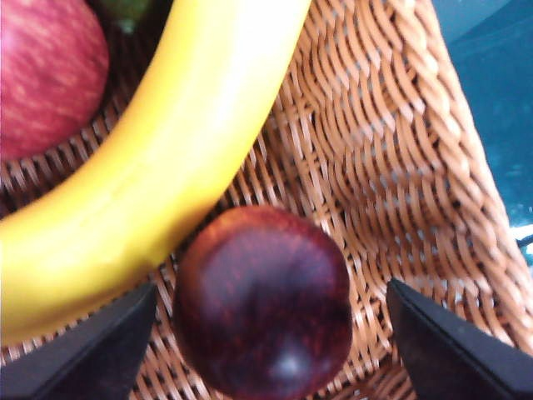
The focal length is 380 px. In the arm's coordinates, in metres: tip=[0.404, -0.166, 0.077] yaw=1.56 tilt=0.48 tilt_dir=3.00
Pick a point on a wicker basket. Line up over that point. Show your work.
Wicker basket: at (367, 149)
Going straight down, the gripper lands at: (275, 291)
Offset right in the image ≈ 0.035 m
Offset up in the image ≈ 0.050 m
Image right, in the arm's axes = (cos(yaw), sin(yaw)) = (cos(1.56), sin(1.56)) = (0.011, 1.000)
Image up, in the arm's axes = (-sin(yaw), cos(yaw)) = (-1.000, 0.011)
Move = offset right × image right + offset up × image up = 0.035 × (0.011, 1.000) + 0.050 × (-1.000, 0.011) = (-0.050, 0.036) m
Target = tip + move = (0.404, -0.166) + (-0.050, 0.036) = (0.354, -0.130) m
Length of the move = √((-0.050)² + 0.036²) = 0.062 m
Lined up already (within 0.02 m)? 0.062 ≥ 0.02, so no
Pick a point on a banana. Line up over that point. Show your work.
Banana: at (84, 242)
Going straight down, the gripper lands at: (275, 291)
Offset right in the image ≈ -0.058 m
Offset up in the image ≈ 0.016 m
Image right, in the arm's axes = (cos(yaw), sin(yaw)) = (cos(1.56), sin(1.56)) = (0.011, 1.000)
Image up, in the arm's axes = (-sin(yaw), cos(yaw)) = (-1.000, 0.011)
Move = offset right × image right + offset up × image up = -0.058 × (0.011, 1.000) + 0.016 × (-1.000, 0.011) = (-0.017, -0.058) m
Target = tip + move = (0.404, -0.166) + (-0.017, -0.058) = (0.387, -0.224) m
Length of the move = √((-0.017)² + (-0.058)²) = 0.060 m
Lined up already (within 0.02 m)? 0.060 ≥ 0.02, so no
